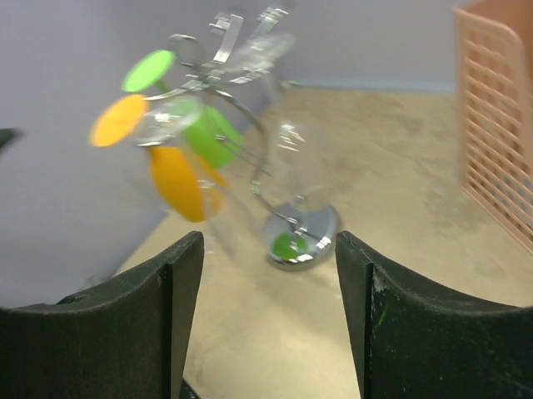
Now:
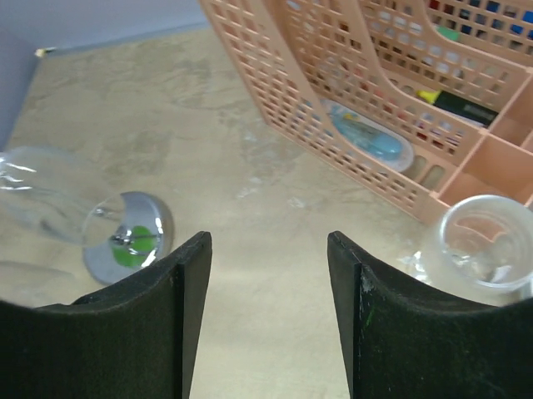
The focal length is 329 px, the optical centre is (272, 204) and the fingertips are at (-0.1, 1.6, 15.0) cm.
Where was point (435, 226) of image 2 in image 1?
out of view
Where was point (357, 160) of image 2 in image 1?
out of view
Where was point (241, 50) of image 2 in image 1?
[477, 109]
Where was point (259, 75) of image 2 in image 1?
[482, 134]
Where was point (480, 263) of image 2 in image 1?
out of view
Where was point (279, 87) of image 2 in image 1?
[499, 149]
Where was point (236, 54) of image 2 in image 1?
[468, 112]
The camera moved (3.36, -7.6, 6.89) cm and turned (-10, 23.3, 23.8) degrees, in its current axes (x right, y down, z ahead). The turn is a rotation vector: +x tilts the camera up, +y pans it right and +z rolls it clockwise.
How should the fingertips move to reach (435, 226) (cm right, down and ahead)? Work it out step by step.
In image 1: out of view, so can't triangulate
Estimated depth: about 22.1 cm
Right of the camera: about 11.1 cm
Down from the camera: about 1.5 cm
From the fingertips = (right, down, depth) - fingertips = (11.1, 1.5, 22.1) - (-0.1, 1.6, 15.0) = (11.2, -0.1, 7.1) cm
Between the fingers? no
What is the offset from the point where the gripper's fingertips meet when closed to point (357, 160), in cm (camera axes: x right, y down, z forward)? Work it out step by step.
In image 1: out of view, so can't triangulate
Estimated depth: about 36.4 cm
Right of the camera = (x - centre x) * depth / focal length = (357 - 272) * 36.4 / 329 = 9.4 cm
Down from the camera = (y - centre y) * depth / focal length = (160 - 204) * 36.4 / 329 = -4.9 cm
From the fingertips = (right, down, depth) - fingertips = (9.4, -4.9, 36.4) - (-0.1, 1.6, 15.0) = (9.5, -6.5, 21.4) cm
Between the fingers? no
